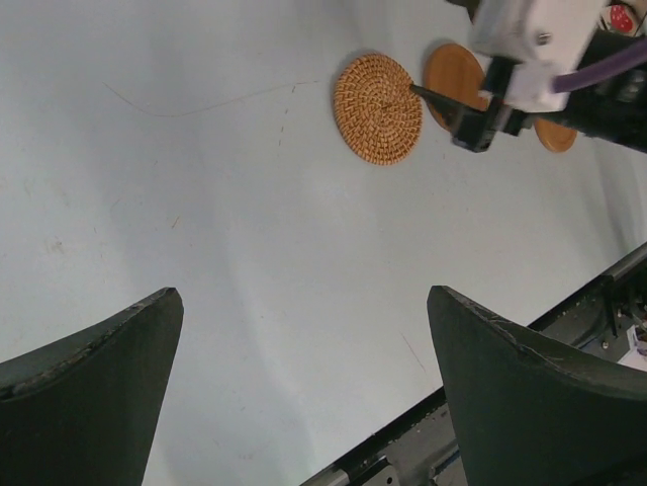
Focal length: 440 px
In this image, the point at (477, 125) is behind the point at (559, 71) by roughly 6.2 cm.
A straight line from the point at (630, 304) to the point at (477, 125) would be 52.3 cm long.
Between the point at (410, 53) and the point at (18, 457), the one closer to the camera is the point at (18, 457).
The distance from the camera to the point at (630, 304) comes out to 62.7 cm.
